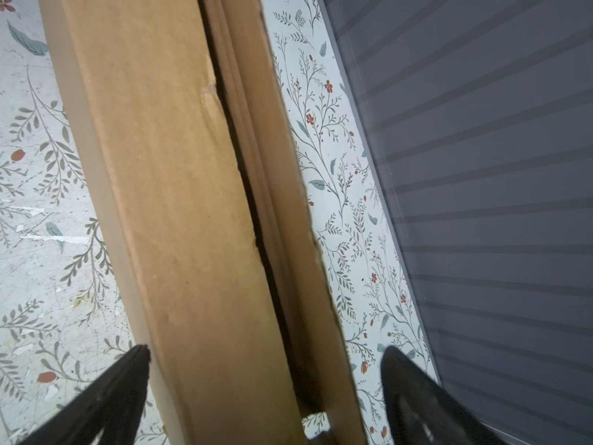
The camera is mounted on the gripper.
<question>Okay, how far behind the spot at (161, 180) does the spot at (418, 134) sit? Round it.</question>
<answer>About 35 cm.</answer>
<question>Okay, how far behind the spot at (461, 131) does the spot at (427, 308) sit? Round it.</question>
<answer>About 15 cm.</answer>
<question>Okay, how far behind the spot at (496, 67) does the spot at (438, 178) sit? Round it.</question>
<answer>About 9 cm.</answer>
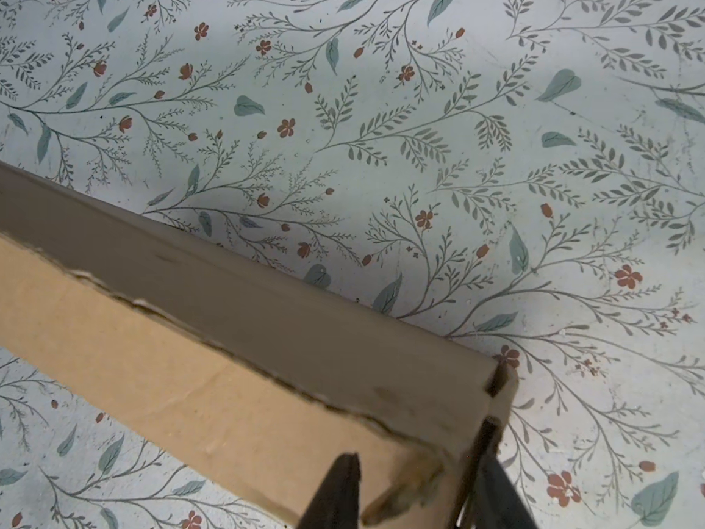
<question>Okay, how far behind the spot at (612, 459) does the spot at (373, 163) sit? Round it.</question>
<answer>About 9 cm.</answer>
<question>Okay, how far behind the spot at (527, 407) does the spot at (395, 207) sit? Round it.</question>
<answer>About 5 cm.</answer>
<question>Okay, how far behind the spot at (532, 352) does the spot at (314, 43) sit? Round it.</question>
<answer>About 10 cm.</answer>
